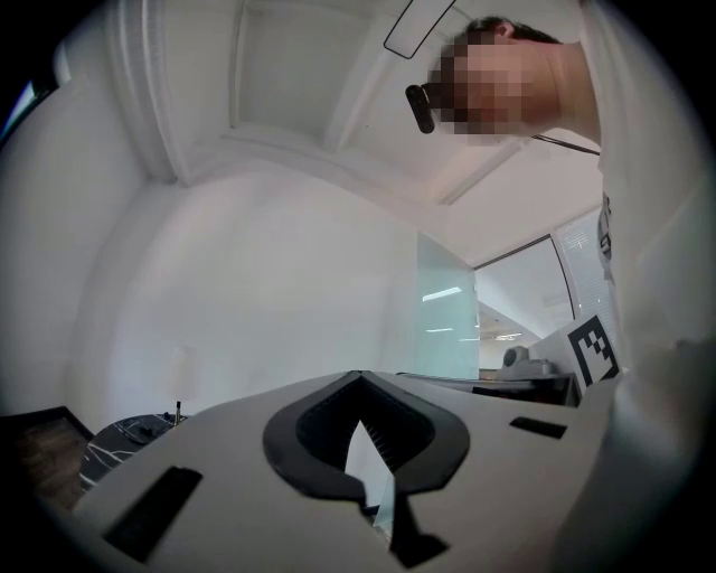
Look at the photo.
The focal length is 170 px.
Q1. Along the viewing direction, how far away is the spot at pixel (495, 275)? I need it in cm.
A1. 209.3

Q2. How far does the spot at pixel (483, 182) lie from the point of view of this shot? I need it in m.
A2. 1.758

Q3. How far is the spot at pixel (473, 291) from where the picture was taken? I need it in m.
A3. 1.553

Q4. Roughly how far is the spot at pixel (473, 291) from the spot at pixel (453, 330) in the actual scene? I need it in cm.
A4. 55.2

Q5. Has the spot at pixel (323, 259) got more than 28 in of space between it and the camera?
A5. Yep

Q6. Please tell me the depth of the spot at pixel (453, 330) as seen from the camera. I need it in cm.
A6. 132.0

